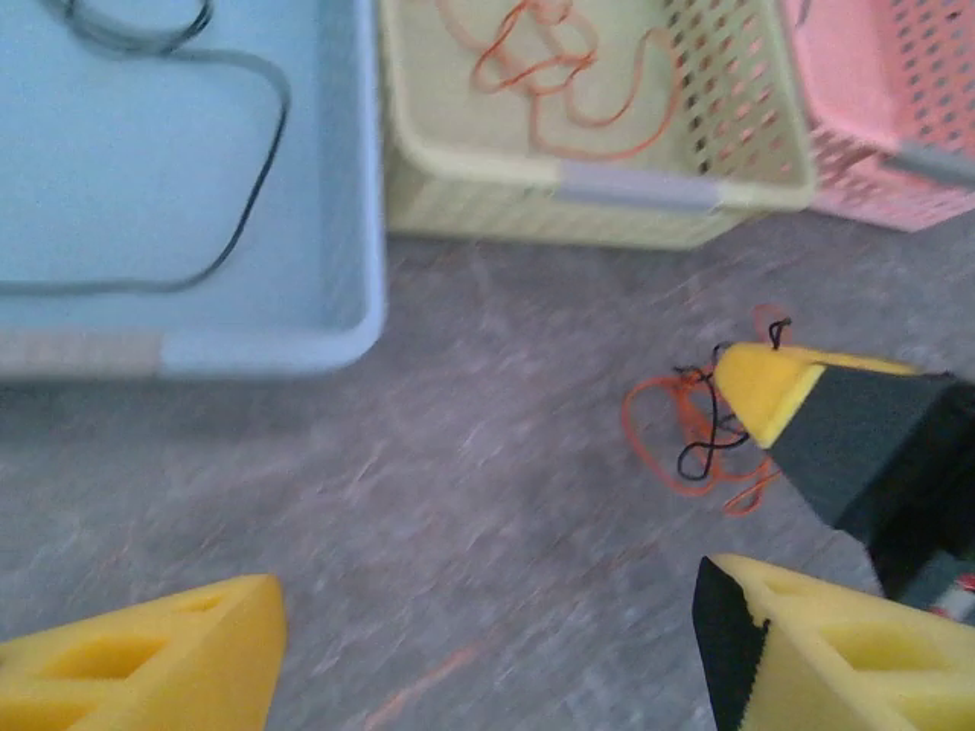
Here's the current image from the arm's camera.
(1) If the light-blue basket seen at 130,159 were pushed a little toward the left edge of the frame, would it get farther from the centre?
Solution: yes
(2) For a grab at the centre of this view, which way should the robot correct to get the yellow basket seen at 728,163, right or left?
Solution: right
